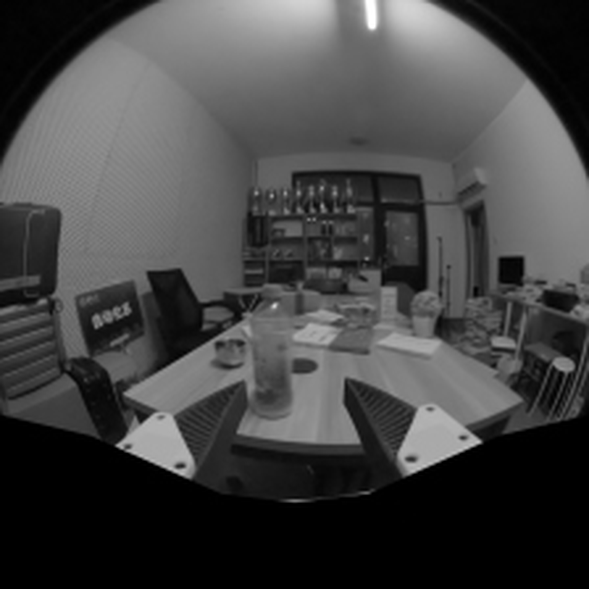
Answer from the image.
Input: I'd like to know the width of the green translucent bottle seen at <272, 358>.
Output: About 2.2 in
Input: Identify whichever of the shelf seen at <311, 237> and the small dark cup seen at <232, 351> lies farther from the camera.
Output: The shelf
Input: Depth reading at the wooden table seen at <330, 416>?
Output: About 13.5 in
